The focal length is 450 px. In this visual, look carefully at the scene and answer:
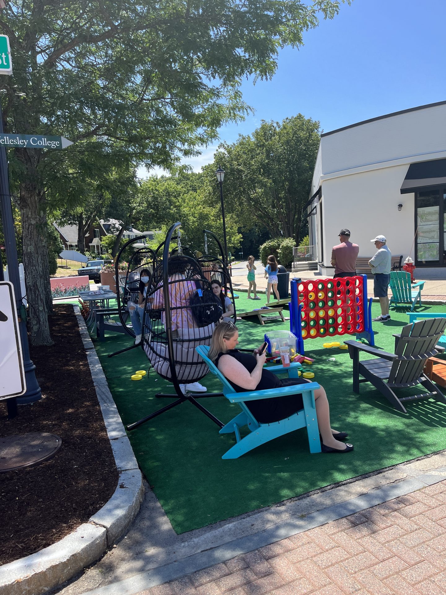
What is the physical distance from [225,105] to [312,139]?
31061mm

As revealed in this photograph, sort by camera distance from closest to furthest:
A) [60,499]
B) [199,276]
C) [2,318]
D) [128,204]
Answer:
[60,499] → [2,318] → [199,276] → [128,204]

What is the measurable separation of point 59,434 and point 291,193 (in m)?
37.0

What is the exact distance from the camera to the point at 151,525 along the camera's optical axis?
3.10 m

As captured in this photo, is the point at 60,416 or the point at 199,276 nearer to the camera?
the point at 60,416

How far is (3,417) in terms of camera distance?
16.3 feet

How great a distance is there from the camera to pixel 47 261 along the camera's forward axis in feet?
35.0

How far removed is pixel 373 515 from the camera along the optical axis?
3.01 meters

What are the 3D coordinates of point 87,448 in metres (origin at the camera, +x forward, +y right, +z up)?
(4.08, -1.24, -1.38)

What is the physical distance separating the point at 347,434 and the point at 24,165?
6556mm

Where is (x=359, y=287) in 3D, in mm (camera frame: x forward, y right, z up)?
(7680, 2342, 178)

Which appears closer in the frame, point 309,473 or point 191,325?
point 309,473

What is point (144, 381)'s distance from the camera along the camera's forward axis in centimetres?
658

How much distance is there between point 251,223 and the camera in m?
42.8

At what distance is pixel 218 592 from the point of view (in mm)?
2418

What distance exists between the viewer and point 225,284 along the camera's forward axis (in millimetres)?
8008

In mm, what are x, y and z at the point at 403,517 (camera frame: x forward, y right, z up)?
(2967, 1199, -1459)

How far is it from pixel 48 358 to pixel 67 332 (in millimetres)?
2597

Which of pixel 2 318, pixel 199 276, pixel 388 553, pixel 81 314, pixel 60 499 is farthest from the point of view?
pixel 81 314

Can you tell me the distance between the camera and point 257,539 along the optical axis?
2.83m

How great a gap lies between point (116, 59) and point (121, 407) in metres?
6.22

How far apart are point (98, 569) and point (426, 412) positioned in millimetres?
3603

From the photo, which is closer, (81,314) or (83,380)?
(83,380)
